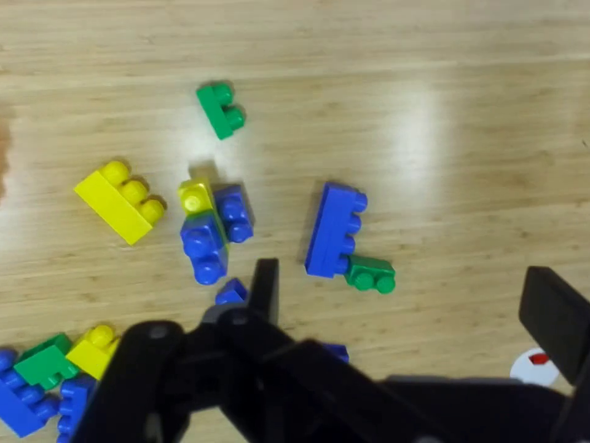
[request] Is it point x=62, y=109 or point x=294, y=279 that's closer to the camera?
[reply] Point x=62, y=109.
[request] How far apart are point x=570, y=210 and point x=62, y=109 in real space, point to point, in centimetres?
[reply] 70.3 cm.
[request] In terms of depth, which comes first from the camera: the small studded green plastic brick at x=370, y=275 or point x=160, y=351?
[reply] Point x=160, y=351.
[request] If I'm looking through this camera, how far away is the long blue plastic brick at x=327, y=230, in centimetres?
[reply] 59.9 cm.
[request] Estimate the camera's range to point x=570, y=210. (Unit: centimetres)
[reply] 65.3 cm.
